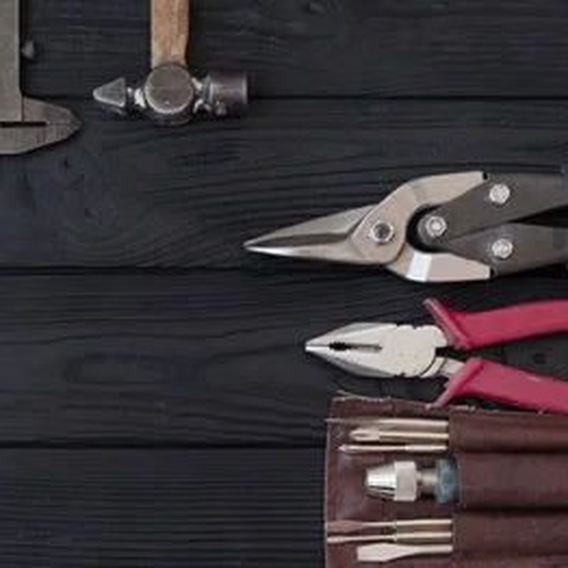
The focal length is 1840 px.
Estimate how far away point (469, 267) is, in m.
0.88
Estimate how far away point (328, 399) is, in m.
0.89
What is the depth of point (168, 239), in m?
0.90
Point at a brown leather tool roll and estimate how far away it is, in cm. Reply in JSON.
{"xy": [501, 493], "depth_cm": 86.1}
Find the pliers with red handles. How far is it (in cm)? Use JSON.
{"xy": [501, 378], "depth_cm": 86.8}
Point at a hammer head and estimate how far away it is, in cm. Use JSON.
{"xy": [176, 96], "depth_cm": 87.9}
